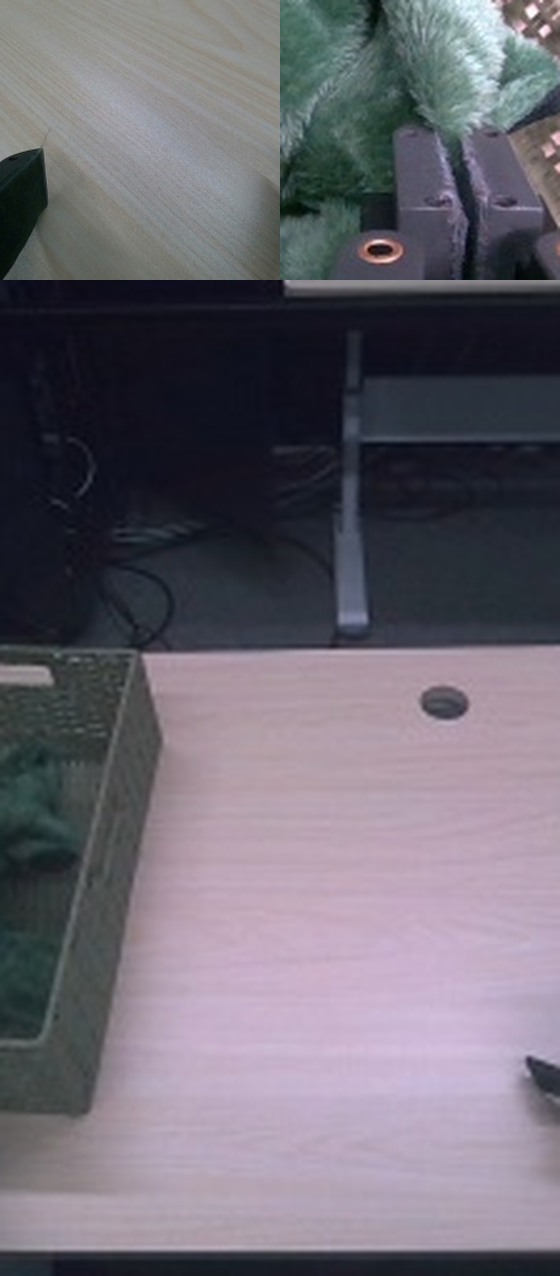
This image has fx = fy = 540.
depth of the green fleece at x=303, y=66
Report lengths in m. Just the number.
0.125
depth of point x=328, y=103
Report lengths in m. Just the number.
0.129
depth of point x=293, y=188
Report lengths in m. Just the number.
0.133
